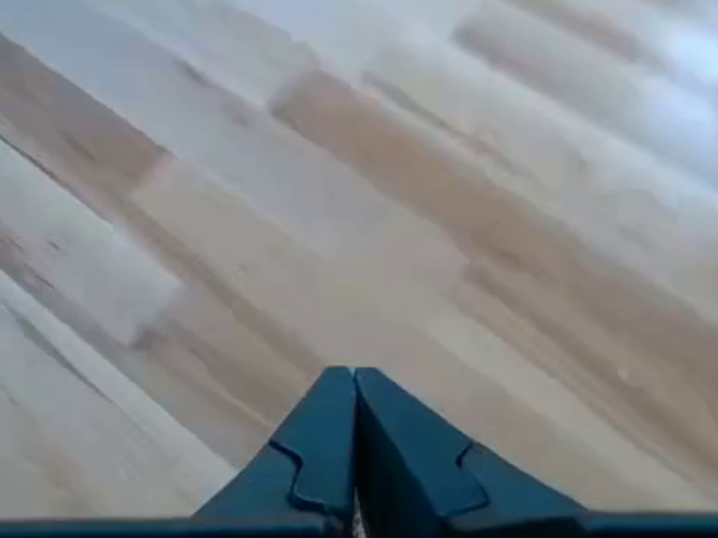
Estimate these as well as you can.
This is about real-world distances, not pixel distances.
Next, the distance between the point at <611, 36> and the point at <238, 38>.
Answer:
approx. 0.192m
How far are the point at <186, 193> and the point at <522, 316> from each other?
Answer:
approx. 0.153m
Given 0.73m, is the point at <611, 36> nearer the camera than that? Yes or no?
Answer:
yes
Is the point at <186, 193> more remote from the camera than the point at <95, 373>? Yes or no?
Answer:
yes
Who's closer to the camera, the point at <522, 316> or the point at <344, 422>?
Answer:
the point at <344, 422>
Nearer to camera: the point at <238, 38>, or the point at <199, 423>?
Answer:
the point at <199, 423>
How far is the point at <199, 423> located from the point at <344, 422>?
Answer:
approx. 0.158m
